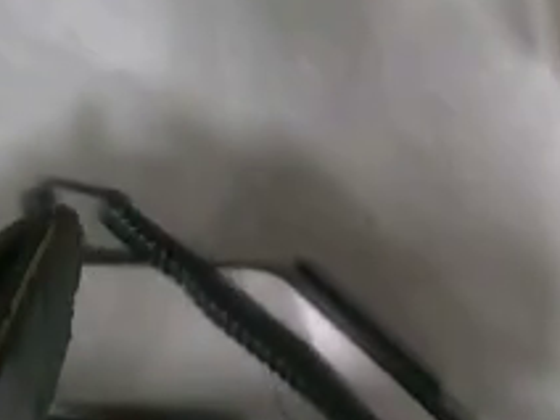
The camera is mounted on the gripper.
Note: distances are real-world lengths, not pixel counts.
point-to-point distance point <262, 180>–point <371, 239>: 4.3 in.
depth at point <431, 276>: 28.7 in.
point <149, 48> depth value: 31.1 in.
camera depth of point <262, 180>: 30.1 in.
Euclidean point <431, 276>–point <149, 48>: 12.7 in.
